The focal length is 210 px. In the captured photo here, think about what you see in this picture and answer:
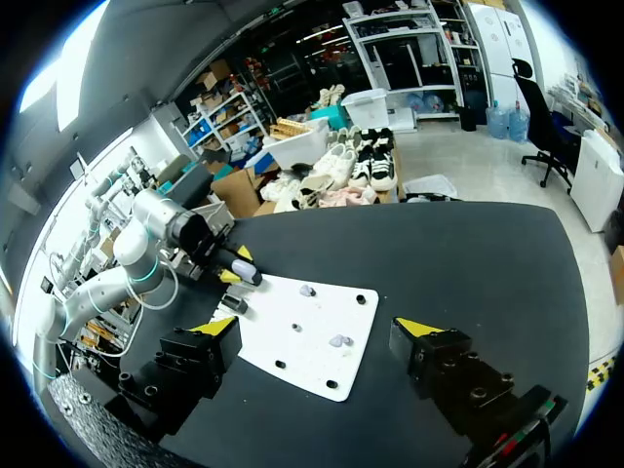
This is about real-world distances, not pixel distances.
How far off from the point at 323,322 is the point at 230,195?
1653mm

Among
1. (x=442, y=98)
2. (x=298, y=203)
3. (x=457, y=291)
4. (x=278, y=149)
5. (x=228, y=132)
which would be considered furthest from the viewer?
(x=228, y=132)

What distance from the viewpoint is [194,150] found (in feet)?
12.90

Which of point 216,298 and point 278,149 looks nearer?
point 216,298

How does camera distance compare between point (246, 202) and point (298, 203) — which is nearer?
point (298, 203)

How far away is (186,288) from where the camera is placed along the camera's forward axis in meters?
0.49

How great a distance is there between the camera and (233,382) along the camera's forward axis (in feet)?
0.85

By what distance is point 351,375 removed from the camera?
210mm

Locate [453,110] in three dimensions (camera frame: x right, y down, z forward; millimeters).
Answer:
(1893, -1851, 1905)

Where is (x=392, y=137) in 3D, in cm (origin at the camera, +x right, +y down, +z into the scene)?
(43.4, -61.1, 100.5)

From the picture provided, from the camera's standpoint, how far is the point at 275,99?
119.40 inches

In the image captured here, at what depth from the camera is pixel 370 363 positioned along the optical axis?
0.22 m

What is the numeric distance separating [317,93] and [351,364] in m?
3.90

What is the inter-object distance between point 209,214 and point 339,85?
4.663ft

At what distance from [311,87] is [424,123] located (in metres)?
2.01

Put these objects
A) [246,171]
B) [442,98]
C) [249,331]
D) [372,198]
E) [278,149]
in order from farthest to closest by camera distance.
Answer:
[442,98]
[246,171]
[278,149]
[372,198]
[249,331]

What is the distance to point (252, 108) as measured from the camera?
2.78 meters

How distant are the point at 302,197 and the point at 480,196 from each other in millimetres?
1371

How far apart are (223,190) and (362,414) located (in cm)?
183.1

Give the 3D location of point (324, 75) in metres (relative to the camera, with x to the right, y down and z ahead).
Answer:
(0.128, -2.785, 2.537)

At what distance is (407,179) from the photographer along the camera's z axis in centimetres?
163.0

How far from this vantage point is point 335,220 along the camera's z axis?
418 millimetres

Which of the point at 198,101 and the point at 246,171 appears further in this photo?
the point at 198,101
